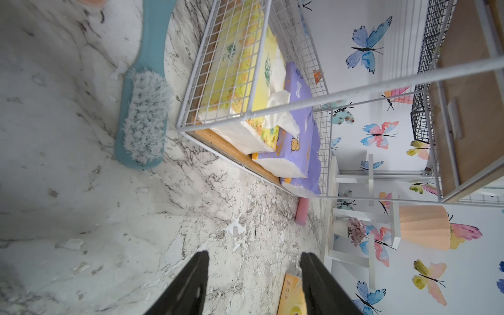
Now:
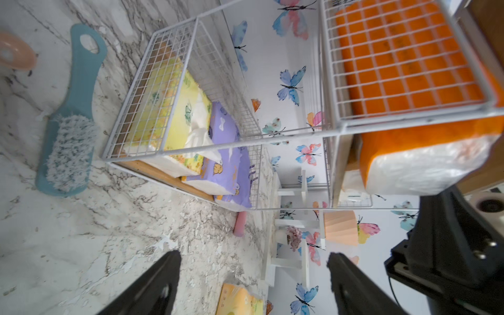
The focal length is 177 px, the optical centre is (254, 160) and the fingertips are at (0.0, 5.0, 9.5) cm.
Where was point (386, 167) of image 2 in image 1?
out of view
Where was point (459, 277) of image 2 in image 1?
out of view
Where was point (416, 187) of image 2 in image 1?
out of view
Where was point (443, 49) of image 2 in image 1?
out of view
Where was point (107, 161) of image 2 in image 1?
[182, 130]
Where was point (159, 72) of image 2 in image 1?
[233, 20]
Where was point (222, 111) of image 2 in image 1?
[298, 73]
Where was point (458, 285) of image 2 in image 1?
out of view
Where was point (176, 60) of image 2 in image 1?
[253, 1]
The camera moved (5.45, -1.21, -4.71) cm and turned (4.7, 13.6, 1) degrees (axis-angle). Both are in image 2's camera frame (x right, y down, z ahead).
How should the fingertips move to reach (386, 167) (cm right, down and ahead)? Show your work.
Match in image 1: out of view, so can't triangulate
Depth ≈ 13.3 cm
Right of the camera = (x - centre x) × depth / focal length = (386 - 254) × 13.3 / 177 = 9.9 cm
Down from the camera = (y - centre y) × depth / focal length = (167 - 160) × 13.3 / 177 = 0.5 cm
Offset = (right, down, depth) - fingertips = (9.9, 0.5, 13.3) - (0.0, 5.0, 9.5) = (9.9, -4.5, 3.8) cm
Between the fingers? no
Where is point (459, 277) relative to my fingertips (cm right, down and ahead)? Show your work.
Match in image 1: out of view, so can't triangulate
Depth ≈ 13.1 cm
Right of the camera ≈ 15.3 cm
Down from the camera ≈ 8.1 cm
Offset = (right, down, depth) - fingertips = (15.3, 8.1, 13.1) - (0.0, 5.0, 9.5) = (15.3, 3.1, 3.6) cm
Between the fingers? no
